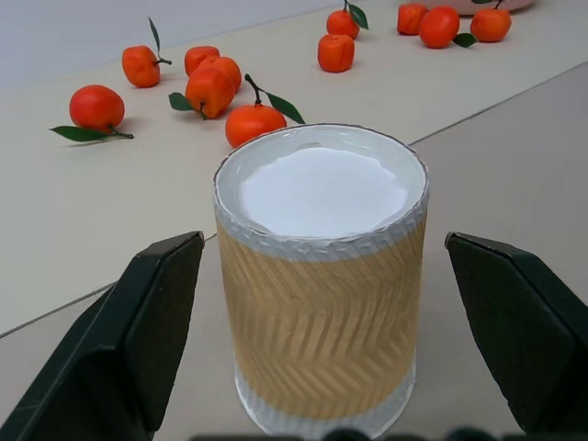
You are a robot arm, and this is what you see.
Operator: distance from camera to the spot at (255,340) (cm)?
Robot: About 9.4 centimetres
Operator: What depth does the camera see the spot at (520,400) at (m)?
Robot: About 0.071 metres
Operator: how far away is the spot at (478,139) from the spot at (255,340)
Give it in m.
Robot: About 0.235 metres
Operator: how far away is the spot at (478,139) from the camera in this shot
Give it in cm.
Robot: About 25.9 centimetres
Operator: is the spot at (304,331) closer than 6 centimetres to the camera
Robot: Nope
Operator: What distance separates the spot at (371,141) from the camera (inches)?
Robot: About 4.2 inches
